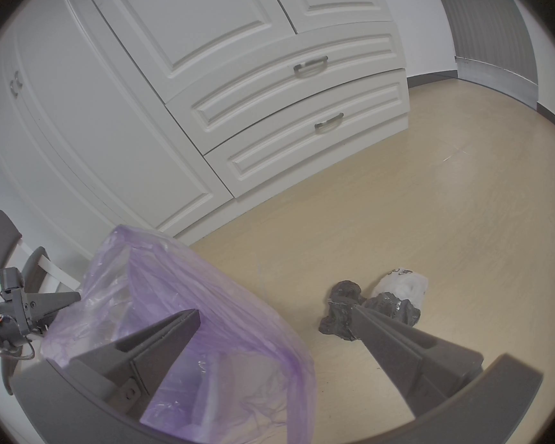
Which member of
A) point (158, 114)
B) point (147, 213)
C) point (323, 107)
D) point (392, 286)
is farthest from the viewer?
point (147, 213)

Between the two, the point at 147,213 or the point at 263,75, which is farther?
the point at 147,213

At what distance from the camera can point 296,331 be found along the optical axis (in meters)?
0.292

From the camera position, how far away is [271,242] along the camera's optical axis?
0.483 metres

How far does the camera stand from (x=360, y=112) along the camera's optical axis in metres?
0.483

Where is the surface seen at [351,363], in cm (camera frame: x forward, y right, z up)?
(21.4, 12.8, -23.9)

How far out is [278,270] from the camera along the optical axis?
40.7 cm

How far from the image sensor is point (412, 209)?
35.0 centimetres

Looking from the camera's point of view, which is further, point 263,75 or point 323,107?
point 323,107

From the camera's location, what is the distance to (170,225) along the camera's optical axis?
1.844 feet

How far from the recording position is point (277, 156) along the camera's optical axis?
0.520 m

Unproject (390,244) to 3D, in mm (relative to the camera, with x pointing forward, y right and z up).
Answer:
(325, 249, -48)

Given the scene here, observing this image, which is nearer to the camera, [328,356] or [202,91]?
[328,356]

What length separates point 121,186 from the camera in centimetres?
41.3

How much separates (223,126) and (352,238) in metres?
0.450

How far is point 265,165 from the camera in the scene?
0.528 m

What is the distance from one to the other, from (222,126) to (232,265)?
0.404 meters

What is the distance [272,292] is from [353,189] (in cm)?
37.6

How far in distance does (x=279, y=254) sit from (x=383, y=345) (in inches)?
15.10

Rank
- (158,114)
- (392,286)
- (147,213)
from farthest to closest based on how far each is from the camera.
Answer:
(147,213), (158,114), (392,286)

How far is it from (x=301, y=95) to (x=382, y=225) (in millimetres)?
415

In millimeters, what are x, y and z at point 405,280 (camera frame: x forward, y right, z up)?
(209, 196, -87)

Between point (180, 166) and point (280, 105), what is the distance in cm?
34.4
